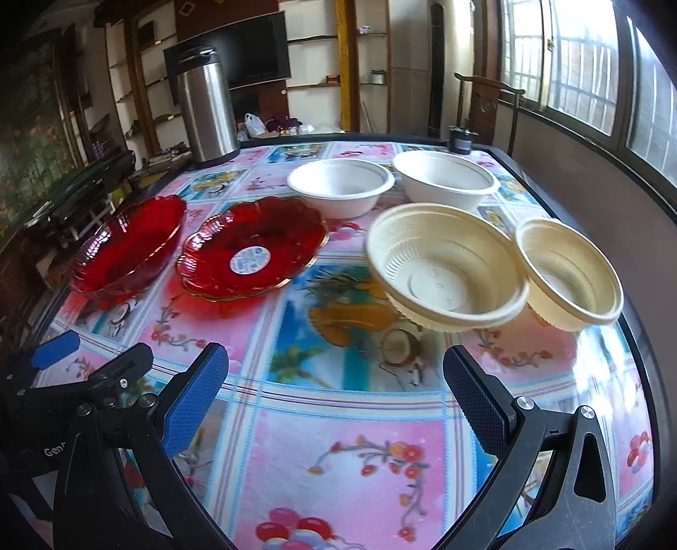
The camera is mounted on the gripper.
Between the spot at pixel (166, 117) and the spot at pixel (280, 349), which is further from where the shot was taken?

I think the spot at pixel (166, 117).

Could you estimate how far the spot at pixel (232, 222) is from the camera?

Maybe 11.7in.

What's the depth of the spot at pixel (121, 280) in this frame?

Estimated at 7.9in.

